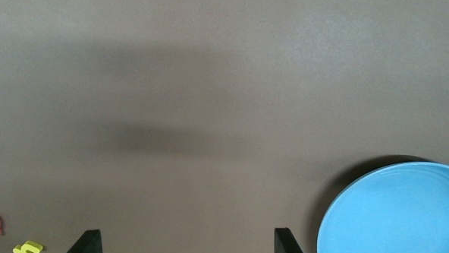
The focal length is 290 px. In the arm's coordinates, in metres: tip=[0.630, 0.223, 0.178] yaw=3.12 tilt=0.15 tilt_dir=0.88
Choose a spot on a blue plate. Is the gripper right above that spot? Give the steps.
Blue plate: pixel (384, 230)
Where the gripper would land: (211, 141)
Offset right in the picture ≈ 0.204 m
Offset up in the picture ≈ -0.108 m
Picture right, in the arm's axes = (cos(yaw), sin(yaw)) = (cos(3.12), sin(3.12)) = (-1.000, 0.022)
Picture up, in the arm's axes = (-sin(yaw), cos(yaw)) = (-0.022, -1.000)
Move = offset right × picture right + offset up × picture up = 0.204 × (-1.000, 0.022) + (-0.108) × (-0.022, -1.000) = (-0.202, 0.112) m
New position = tip + move = (0.630, 0.223) + (-0.202, 0.112) = (0.428, 0.335) m
Length of the move = √((-0.202)² + 0.112²) = 0.231 m
Lined up (within 0.02 m)? 0.231 ≥ 0.02, so no
